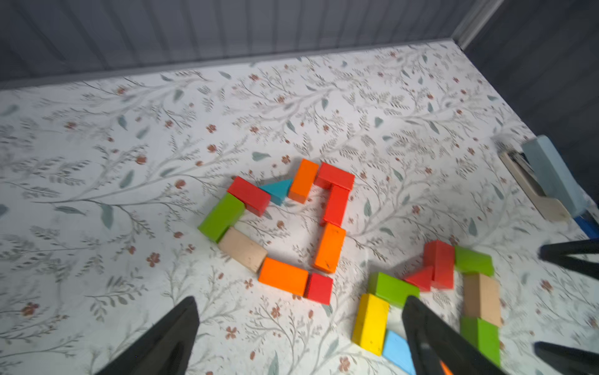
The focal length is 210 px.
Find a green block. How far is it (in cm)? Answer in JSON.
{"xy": [225, 214], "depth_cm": 28.6}
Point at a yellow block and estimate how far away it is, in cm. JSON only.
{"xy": [369, 328], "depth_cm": 25.9}
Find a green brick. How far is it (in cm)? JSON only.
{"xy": [473, 262], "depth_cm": 31.5}
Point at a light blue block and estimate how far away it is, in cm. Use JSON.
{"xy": [396, 349], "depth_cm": 25.3}
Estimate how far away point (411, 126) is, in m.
0.45
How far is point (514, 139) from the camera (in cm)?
48.3
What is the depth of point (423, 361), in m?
0.08
